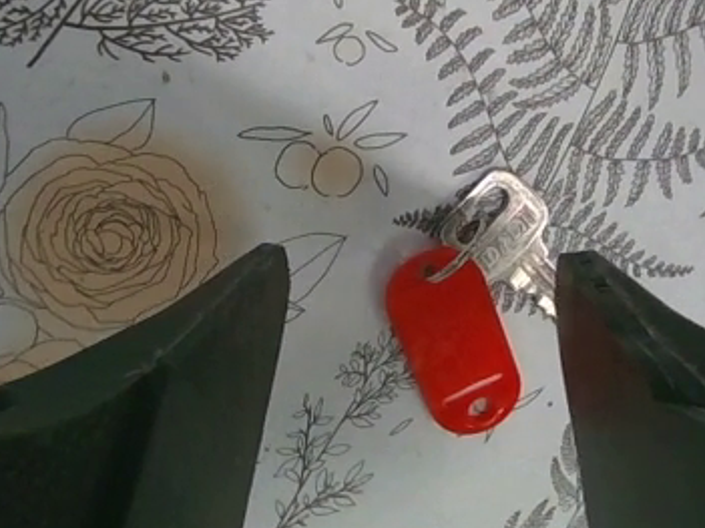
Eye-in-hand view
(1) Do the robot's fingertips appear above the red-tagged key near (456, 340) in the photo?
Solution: yes
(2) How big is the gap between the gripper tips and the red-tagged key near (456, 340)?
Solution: ~2.8 cm
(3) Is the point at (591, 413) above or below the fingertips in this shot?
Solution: below
